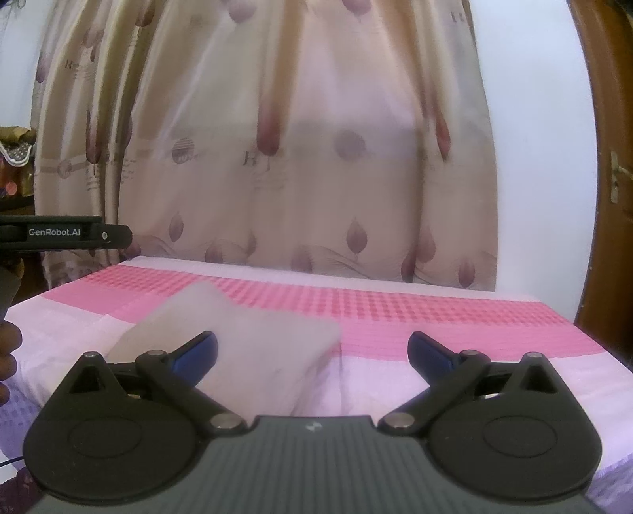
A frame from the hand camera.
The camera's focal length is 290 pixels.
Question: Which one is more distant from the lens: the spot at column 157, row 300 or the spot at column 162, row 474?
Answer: The spot at column 157, row 300.

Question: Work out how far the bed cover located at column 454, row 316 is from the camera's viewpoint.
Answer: 0.537 m.

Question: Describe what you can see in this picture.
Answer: A black and grey gripper faces a bed with a pink, white and purple cover, and a pale, whitish folded item lies on top. Behind the bed hangs a long beige curtain with a leaf-like pattern, with a white wall and a brown wooden door to the right. At the left edge, part of a hand and a black device marked GenRobot.AI are visible.

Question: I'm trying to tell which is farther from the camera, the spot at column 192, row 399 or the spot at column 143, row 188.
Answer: The spot at column 143, row 188.

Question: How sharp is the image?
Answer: Somewhat soft, with fine detail smoothed out

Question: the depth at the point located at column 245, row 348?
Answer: 0.371 m.

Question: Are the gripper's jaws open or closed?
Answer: Open

